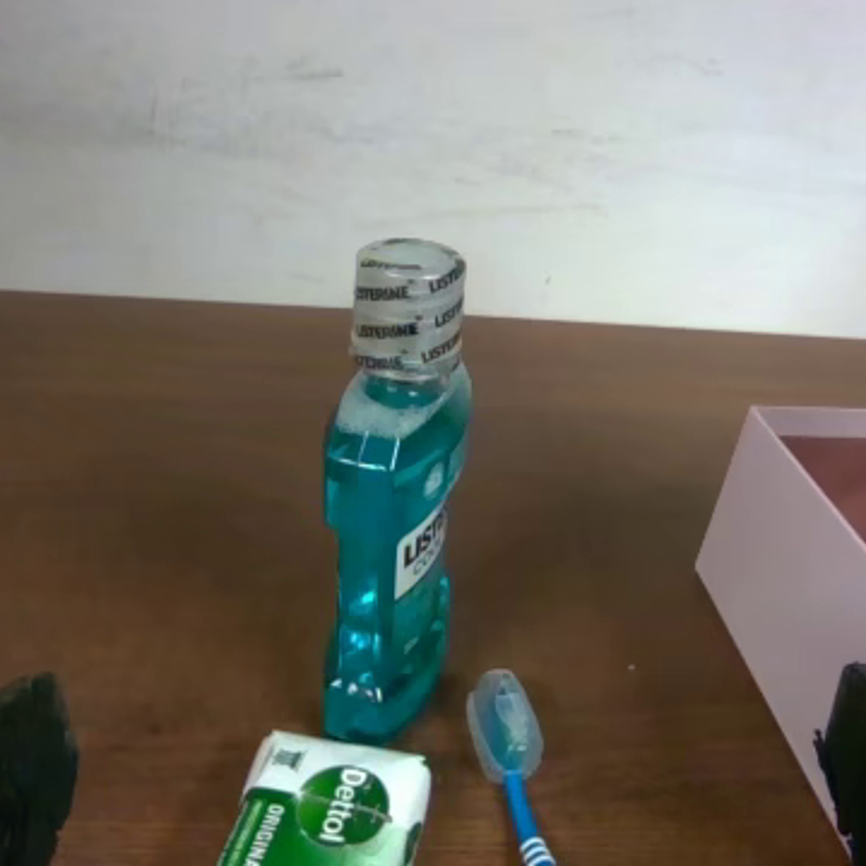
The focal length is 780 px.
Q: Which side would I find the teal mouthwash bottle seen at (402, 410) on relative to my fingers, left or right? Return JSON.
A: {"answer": "left"}
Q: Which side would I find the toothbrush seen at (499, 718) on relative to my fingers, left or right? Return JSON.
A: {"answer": "right"}
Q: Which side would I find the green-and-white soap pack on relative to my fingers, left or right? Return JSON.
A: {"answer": "left"}
